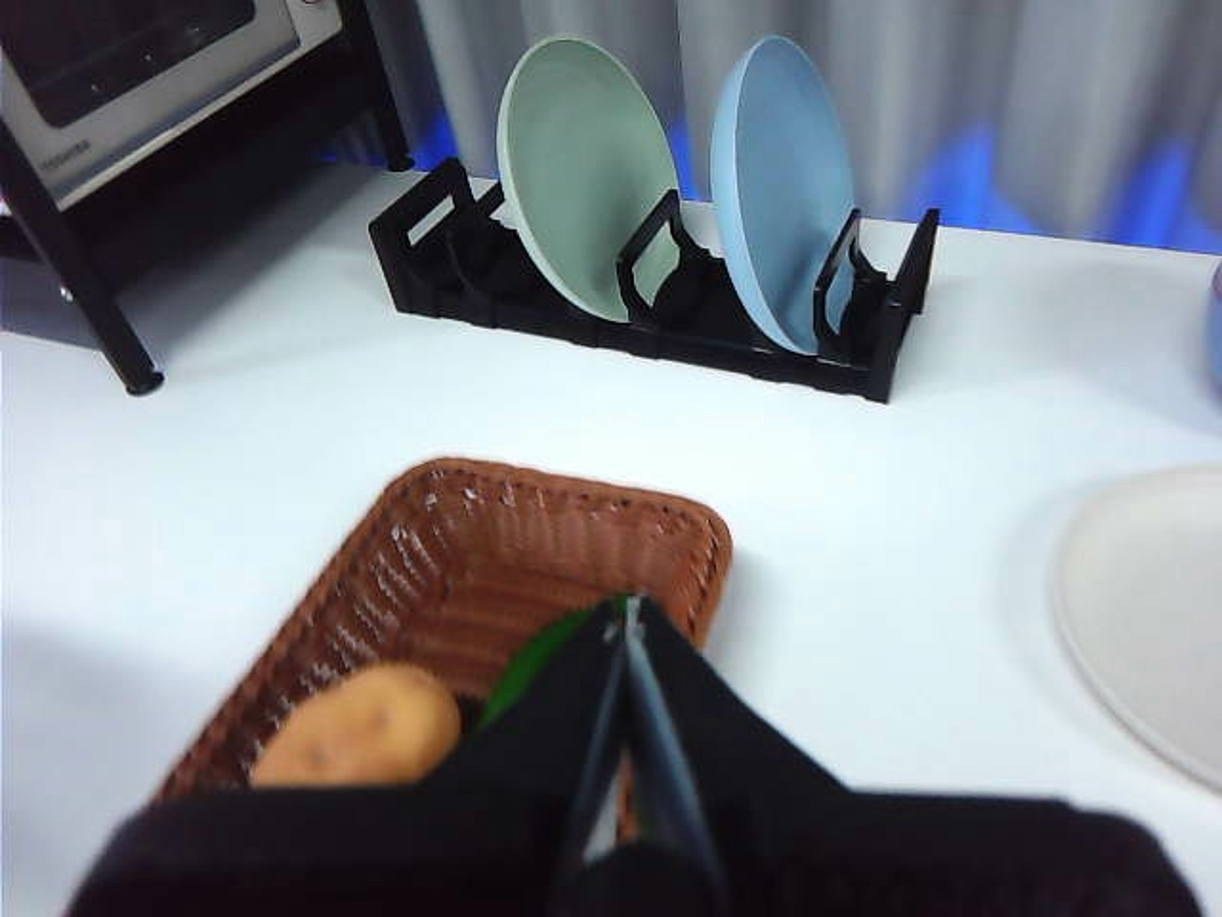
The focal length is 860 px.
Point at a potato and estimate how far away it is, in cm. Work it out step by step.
Pixel: (356, 728)
Edges: (281, 727), (461, 721)
Span in the image = √((461 - 281)² + (727 - 721)²) = 180 px
True span ≈ 7.4 cm
Distance from the camera = focal length × true span / span in the image = 860 × 7.4 / 180 = 35.4 cm
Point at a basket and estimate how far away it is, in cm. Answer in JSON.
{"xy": [499, 554], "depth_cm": 49.4}
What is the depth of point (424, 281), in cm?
69.9
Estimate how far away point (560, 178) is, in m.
0.612
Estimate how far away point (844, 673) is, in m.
0.438
